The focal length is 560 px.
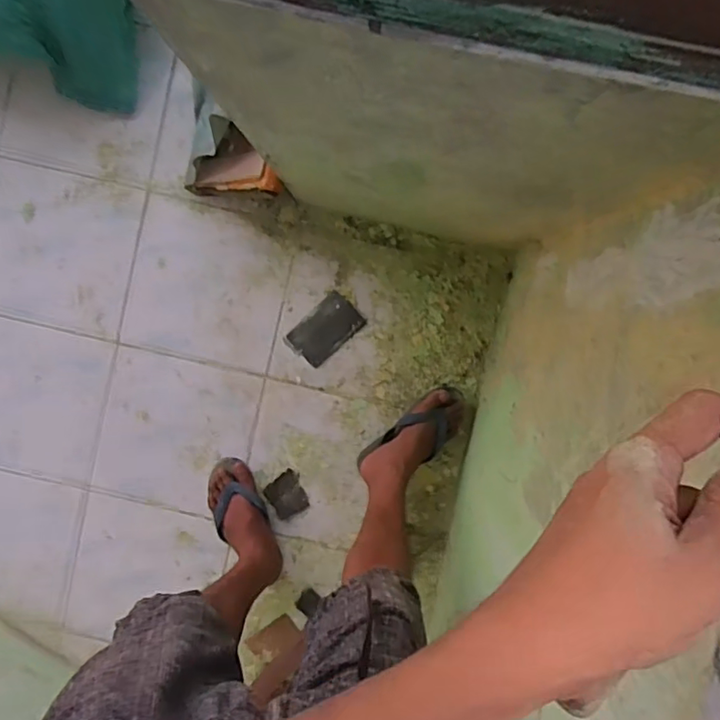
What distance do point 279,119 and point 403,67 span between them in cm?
22.4

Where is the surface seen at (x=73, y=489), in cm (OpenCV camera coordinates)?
(-56.1, 25.4, 110.3)

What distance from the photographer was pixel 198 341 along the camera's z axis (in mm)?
1093

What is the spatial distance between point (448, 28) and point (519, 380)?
692 millimetres

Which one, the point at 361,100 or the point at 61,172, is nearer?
the point at 361,100

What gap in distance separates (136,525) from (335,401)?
0.467m

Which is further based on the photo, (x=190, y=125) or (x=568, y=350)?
(x=190, y=125)

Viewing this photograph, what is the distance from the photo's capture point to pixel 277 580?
1130 mm

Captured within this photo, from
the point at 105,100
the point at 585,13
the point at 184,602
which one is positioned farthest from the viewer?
the point at 105,100

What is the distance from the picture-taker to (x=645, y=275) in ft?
1.731

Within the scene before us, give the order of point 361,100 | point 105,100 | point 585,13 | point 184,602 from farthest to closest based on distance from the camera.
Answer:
point 105,100, point 184,602, point 361,100, point 585,13

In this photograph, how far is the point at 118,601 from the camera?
3.634 feet

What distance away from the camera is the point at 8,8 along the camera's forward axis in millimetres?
817

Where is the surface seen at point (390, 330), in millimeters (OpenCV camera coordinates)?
(59, -57, 1088)

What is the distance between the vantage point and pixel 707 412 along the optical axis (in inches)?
9.12

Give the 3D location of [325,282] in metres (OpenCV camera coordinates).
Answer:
(-0.066, -0.149, 1.083)

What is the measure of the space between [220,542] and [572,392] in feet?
2.562

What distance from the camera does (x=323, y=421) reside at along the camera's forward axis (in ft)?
3.630

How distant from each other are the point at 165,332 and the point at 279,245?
279 millimetres

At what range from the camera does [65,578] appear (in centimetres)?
112.1

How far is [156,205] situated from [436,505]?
2.588 feet

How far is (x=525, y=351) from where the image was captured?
87.8cm
